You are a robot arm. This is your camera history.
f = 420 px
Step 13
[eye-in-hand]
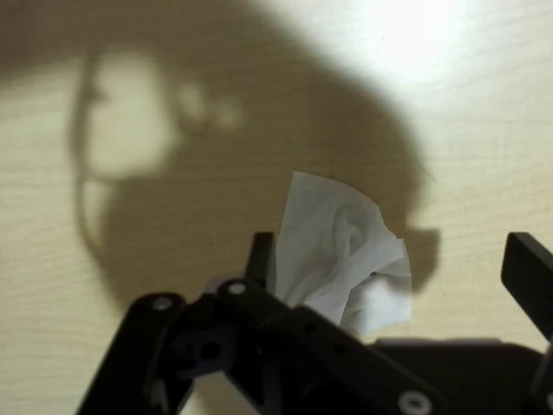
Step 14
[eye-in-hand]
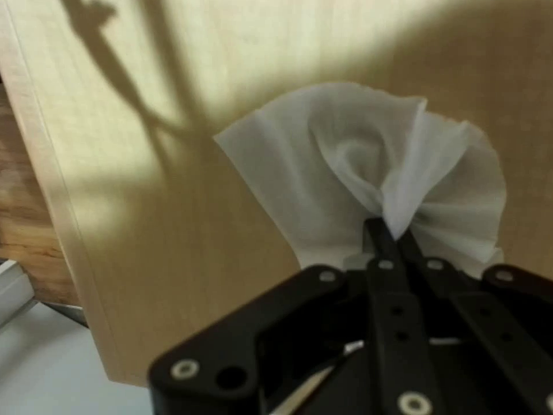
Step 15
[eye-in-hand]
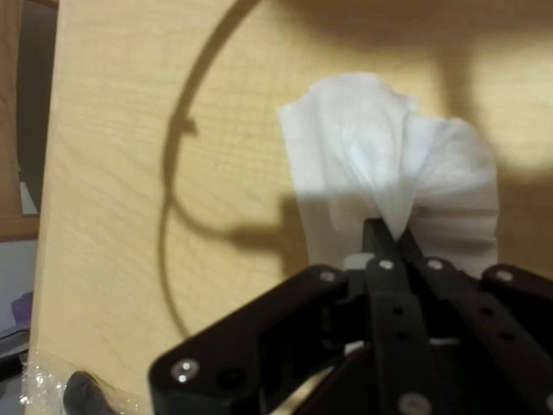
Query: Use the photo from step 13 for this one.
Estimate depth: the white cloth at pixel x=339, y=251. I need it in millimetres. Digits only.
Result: 296
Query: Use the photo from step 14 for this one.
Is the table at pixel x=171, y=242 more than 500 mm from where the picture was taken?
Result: No.
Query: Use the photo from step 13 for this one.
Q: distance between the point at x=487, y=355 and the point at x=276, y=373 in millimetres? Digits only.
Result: 47
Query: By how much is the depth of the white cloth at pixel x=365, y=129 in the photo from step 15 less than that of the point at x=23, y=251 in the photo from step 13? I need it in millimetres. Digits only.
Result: 180
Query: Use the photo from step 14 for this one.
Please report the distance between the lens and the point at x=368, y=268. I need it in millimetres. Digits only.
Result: 125
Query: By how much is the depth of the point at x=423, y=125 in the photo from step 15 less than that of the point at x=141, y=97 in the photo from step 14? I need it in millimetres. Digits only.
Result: 33
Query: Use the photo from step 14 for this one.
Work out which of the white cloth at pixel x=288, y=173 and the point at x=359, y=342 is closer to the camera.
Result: point at x=359, y=342
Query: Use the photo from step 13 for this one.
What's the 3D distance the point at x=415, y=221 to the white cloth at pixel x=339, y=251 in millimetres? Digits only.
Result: 57
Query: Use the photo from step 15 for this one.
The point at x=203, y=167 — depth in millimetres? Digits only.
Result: 230
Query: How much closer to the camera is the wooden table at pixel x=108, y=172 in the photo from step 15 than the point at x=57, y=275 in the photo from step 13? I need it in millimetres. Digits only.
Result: 59
